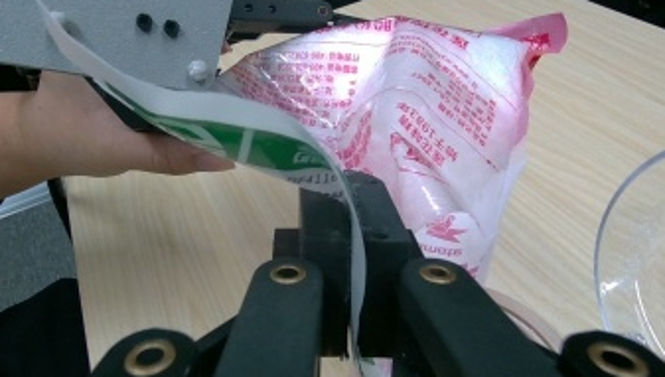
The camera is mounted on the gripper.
**Question:** Please tell me the depth of the bag @ (x=437, y=101) as seen from the camera. [centimeters] No need to be exact.
**Answer:** 15 centimetres

**Question:** Please tell me the depth of the bowl @ (x=664, y=259) as seen from the camera. [centimeters] No need to be exact.
**Answer:** 28 centimetres

**Question:** Please tell me the depth of point (x=99, y=218) as seen from the camera. [centimeters] No need to be exact.
**Answer:** 33 centimetres

**Question:** Please tell me the depth of point (x=273, y=293) as seen from the camera. [centimeters] No need to be exact.
**Answer:** 7 centimetres

**Question:** Please tell me the depth of point (x=334, y=139) as seen from the camera. [centimeters] No need to be exact.
**Answer:** 16 centimetres

**Question:** Please tell me the depth of point (x=391, y=318) as seen from the camera. [centimeters] No need to be exact.
**Answer:** 8 centimetres

**Question:** In terms of distance to the camera, which is greater: point (x=356, y=259) or point (x=218, y=12)?
**Answer:** Point (x=218, y=12)

**Question:** What is the true 3D distance from point (x=334, y=139) to the bag @ (x=437, y=101)? [centimeters] No need to be exact.
**Answer:** 4 centimetres

